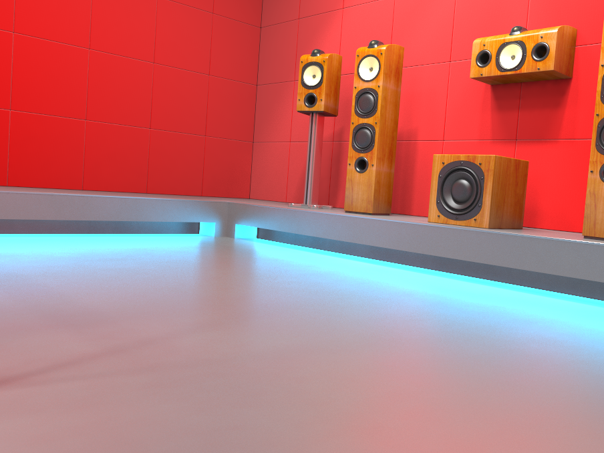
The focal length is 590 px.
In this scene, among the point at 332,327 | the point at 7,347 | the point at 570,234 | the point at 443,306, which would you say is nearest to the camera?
the point at 7,347

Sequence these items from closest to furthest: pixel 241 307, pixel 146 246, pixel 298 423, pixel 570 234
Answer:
pixel 298 423, pixel 241 307, pixel 570 234, pixel 146 246

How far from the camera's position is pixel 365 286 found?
241cm

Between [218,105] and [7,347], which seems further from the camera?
[218,105]

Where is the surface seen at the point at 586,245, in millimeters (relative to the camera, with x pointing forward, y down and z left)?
(2354, 76, -1141)

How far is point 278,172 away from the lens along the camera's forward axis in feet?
16.4

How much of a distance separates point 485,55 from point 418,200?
1022 mm

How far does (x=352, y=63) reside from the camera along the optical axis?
14.4ft

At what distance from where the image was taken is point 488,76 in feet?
10.8

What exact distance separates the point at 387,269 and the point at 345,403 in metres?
1.98

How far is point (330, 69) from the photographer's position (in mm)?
3899

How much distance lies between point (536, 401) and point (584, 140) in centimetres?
237

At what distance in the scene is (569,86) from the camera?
3193 millimetres

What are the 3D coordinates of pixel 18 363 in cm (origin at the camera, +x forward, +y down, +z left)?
(117, 27, 56)

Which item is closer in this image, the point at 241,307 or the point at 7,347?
the point at 7,347

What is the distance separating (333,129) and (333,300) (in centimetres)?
266

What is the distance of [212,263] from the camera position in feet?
9.13

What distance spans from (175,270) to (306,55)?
203 centimetres

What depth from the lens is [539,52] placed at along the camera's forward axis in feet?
10.3

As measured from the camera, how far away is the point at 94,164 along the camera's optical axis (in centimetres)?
432

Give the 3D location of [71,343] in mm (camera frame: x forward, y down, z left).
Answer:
(1332, 262, 515)

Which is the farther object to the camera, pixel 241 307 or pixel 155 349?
pixel 241 307

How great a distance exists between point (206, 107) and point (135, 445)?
4.29 m
